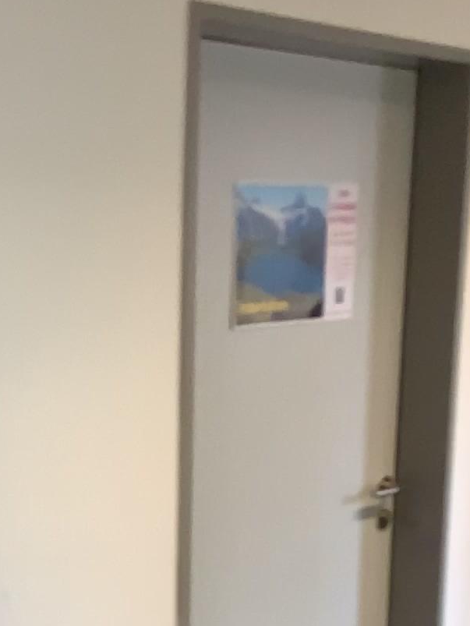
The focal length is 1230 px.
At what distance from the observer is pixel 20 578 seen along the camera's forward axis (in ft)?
6.50

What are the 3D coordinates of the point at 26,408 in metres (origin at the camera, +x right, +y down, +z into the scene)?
(-0.34, 0.15, 1.97)

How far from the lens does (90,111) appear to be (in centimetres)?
204

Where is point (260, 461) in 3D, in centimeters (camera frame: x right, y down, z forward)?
(6, 32, 267)

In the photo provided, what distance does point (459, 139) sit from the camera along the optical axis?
2.96 meters

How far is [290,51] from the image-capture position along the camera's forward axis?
8.55ft

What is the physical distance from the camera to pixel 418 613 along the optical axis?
3.09 meters

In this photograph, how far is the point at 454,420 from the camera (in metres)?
3.04

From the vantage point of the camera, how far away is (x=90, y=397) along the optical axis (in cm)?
209

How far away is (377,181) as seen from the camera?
2.95m

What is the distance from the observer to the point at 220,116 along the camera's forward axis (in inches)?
97.1

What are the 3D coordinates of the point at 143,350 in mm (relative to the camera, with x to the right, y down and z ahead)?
(-162, 66, 2192)
